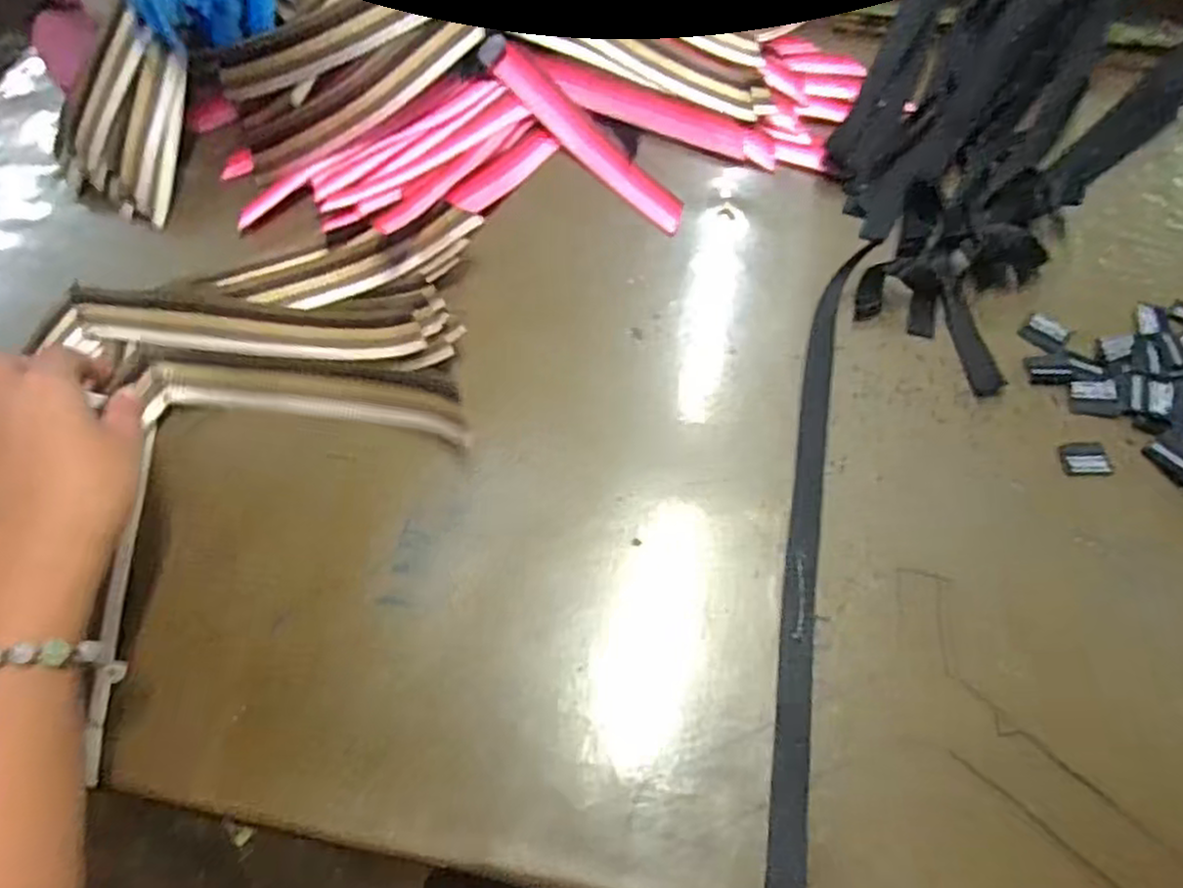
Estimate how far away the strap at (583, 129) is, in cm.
47.9
